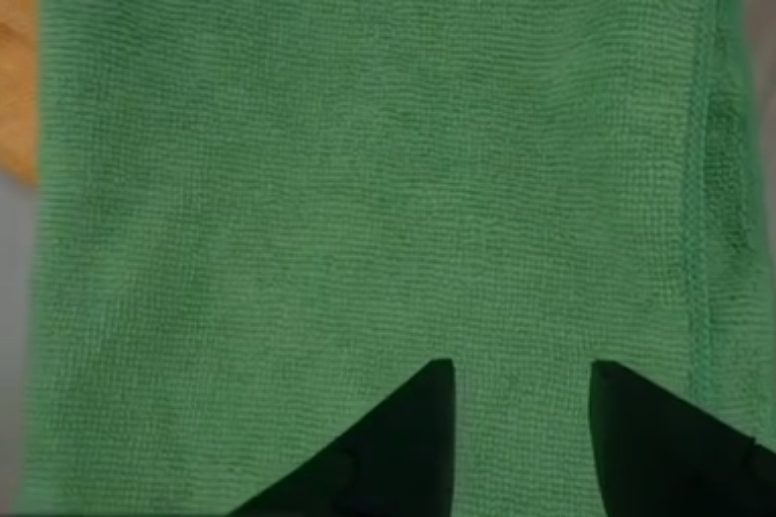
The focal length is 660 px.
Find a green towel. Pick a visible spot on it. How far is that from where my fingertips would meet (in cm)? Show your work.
Where the fingertips would meet: at (536, 398), depth ~ 11.0 cm
Green towel: at (400, 163), depth ~ 18.6 cm
Ahead = object depth - fingertip depth = 18.6 - 11.0 = 7.6 cm
Right of the fingertips ~ -3.1 cm
Down from the fingertips ~ -5.3 cm
Total distance = sqrt(ahead**2 + right**2 + down**2) = sqrt(7.6**2 + (-3.1)**2 + (-5.3)**2) = 9.8 cm
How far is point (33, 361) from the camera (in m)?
0.178
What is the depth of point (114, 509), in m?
0.171
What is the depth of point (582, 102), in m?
0.184
